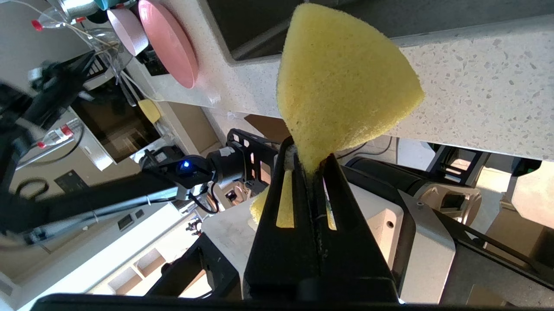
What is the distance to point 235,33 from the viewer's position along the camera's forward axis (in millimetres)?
514

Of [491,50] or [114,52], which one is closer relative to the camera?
[491,50]

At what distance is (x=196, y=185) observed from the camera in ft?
2.044

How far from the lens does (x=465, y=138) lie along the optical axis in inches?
9.76

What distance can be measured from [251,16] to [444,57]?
0.399 meters

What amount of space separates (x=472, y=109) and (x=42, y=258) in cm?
393.9

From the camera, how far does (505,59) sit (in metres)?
0.195

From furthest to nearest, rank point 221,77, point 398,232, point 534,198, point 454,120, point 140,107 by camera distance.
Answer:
point 140,107, point 534,198, point 221,77, point 398,232, point 454,120

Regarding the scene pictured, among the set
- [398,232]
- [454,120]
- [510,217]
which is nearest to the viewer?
[454,120]

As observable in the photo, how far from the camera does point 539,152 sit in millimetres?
210

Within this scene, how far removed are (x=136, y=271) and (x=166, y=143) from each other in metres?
4.175

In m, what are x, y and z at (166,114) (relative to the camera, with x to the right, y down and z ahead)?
(-0.501, -0.184, 1.259)

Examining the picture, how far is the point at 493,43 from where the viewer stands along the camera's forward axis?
19.5cm

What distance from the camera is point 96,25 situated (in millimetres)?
1011

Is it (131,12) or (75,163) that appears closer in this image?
(131,12)

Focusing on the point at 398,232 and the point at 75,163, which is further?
the point at 75,163

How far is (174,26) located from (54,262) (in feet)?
11.594

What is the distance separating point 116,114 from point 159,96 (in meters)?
0.381

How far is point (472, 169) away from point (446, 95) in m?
0.682

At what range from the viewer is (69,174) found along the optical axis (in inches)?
116.28

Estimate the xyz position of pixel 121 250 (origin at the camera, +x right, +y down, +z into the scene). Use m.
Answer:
(-1.772, 1.080, 3.161)

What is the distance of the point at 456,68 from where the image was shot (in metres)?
0.221

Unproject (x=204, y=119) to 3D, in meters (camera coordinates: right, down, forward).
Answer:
(-0.941, -0.466, 3.616)
